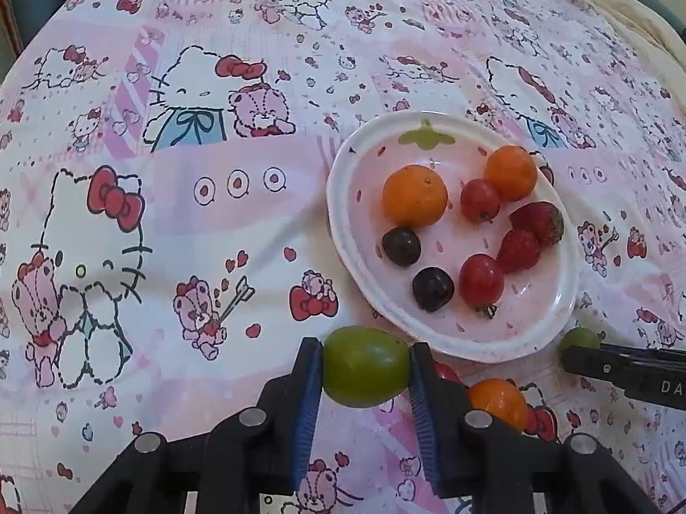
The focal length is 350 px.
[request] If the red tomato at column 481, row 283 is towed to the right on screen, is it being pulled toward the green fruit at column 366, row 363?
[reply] No
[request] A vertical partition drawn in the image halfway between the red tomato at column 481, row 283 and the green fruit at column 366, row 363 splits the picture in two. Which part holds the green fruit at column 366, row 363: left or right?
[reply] Left
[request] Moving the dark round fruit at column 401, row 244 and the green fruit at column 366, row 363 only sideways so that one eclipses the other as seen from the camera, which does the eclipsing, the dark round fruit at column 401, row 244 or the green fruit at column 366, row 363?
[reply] The green fruit
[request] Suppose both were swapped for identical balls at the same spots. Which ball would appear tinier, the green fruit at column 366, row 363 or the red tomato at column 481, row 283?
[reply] The red tomato
